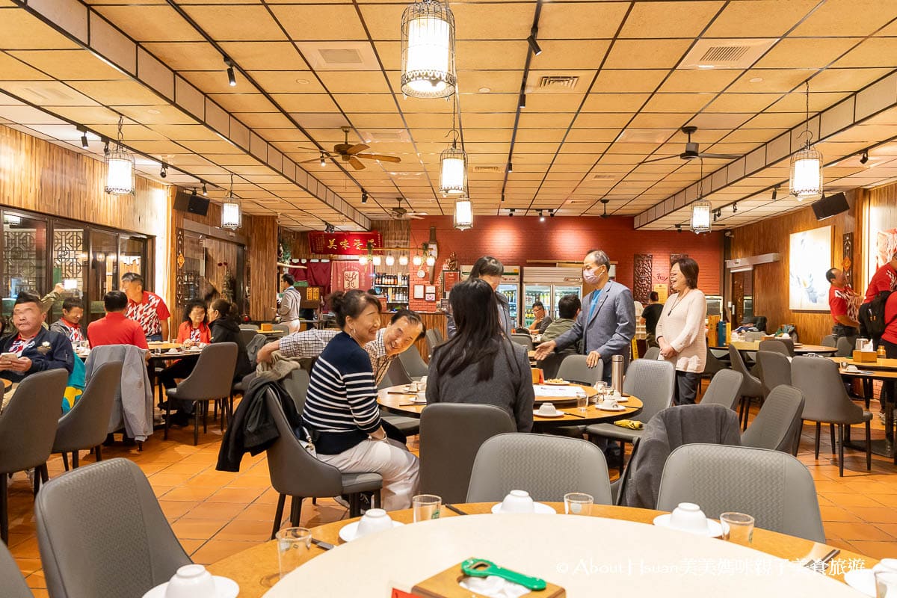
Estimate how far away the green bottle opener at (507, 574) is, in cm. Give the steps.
Edge pixels: (461, 564), (546, 583)
Actual size ≈ 15.0 cm
Apparent size = sqrt((546 - 461)^2 + (583 - 564)^2) = 87 px
Focal length ≈ 650 px
Distance from the camera = focal length * actual size / apparent size = 650 * 15.0 / 87 = 112.1 cm
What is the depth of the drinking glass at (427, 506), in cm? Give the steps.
Edge pixels: (412, 507), (441, 507)
Actual size ≈ 7.3 cm
Apparent size = 441 - 412 = 29 px
Distance from the camera = focal length * actual size / apparent size = 650 * 7.3 / 29 = 163.6 cm
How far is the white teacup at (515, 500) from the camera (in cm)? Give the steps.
Edge pixels: (500, 503), (534, 503)
Actual size ≈ 8.8 cm
Apparent size = 534 - 500 = 34 px
Distance from the camera = focal length * actual size / apparent size = 650 * 8.8 / 34 = 168.2 cm
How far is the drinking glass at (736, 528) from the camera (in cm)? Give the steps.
Edge pixels: (719, 521), (754, 521)
Actual size ≈ 8.0 cm
Apparent size = 754 - 719 = 35 px
Distance from the camera = focal length * actual size / apparent size = 650 * 8.0 / 35 = 148.6 cm
